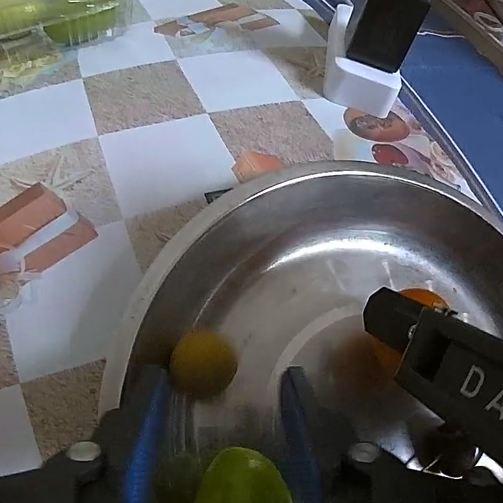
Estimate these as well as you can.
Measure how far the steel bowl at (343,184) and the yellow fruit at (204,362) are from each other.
A string stretched from the steel bowl to the yellow fruit would measure 4.0 inches.
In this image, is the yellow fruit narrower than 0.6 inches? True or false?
False
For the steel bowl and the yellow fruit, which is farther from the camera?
Ranking the steel bowl and the yellow fruit by depth, the farther comes out as the steel bowl.
